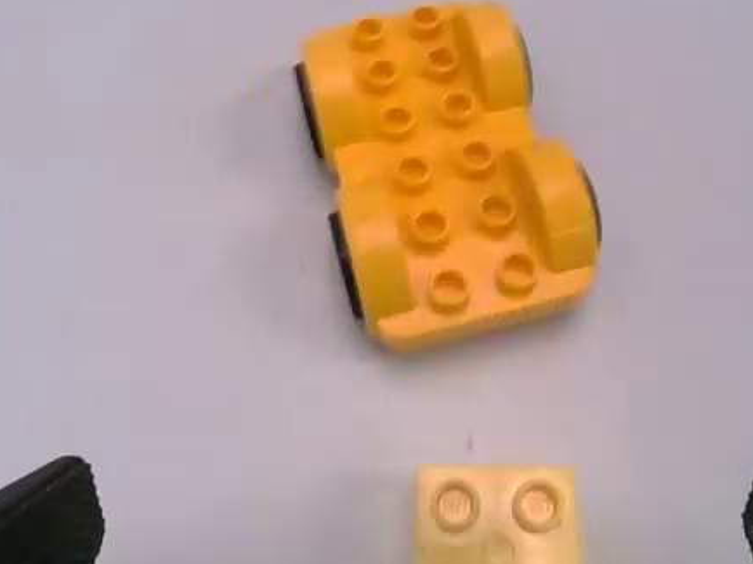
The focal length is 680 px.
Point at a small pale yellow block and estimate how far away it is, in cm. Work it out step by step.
Pixel: (500, 561)
Opposite edges: (413, 561), (583, 561)
Apparent size = 583 - 413 = 170 px
True size: about 3.2 cm
Depth = focal length * true size / apparent size = 680 * 3.2 / 170 = 12.8 cm
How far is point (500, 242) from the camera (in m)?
0.159
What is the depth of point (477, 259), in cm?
15.7
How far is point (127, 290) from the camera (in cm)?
17.7
